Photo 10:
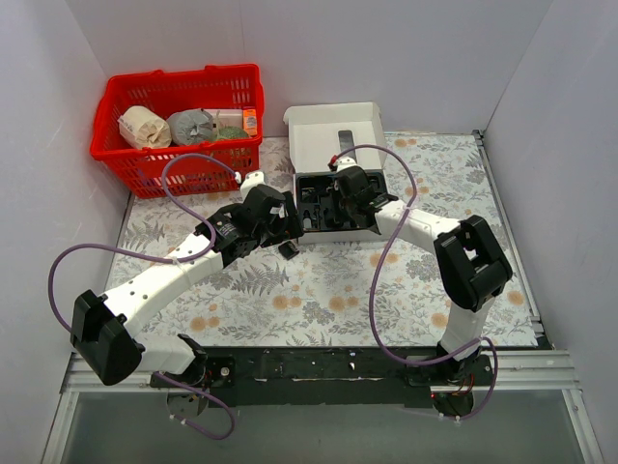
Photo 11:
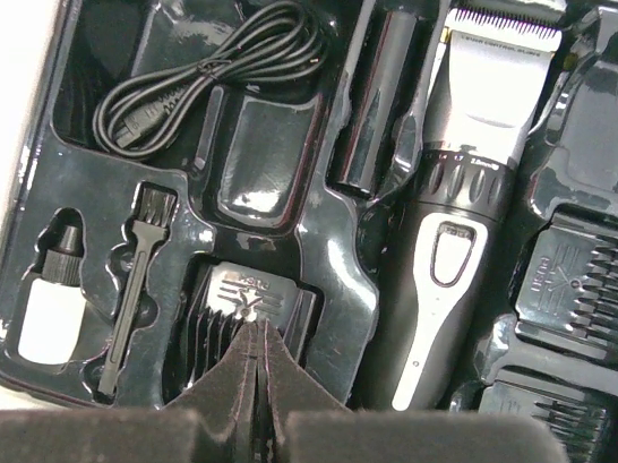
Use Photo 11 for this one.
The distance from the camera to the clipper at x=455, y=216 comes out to 159 mm.
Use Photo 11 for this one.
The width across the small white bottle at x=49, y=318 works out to 22 mm.
